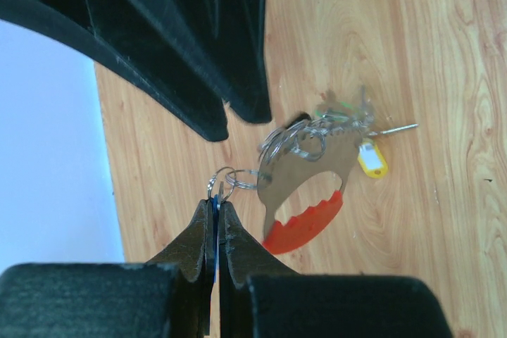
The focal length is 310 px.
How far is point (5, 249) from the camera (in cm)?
54.0
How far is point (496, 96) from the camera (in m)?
0.245
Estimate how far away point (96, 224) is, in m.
0.662
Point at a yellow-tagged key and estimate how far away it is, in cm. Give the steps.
Pixel: (370, 158)
Edges: (362, 142), (380, 177)
Size in the image = √((380 - 362)² + (177 - 142)²) = 39 px
Real size ≈ 4.0 cm
Depth = focal length × real size / size in the image = 310 × 4.0 / 39 = 31.8 cm
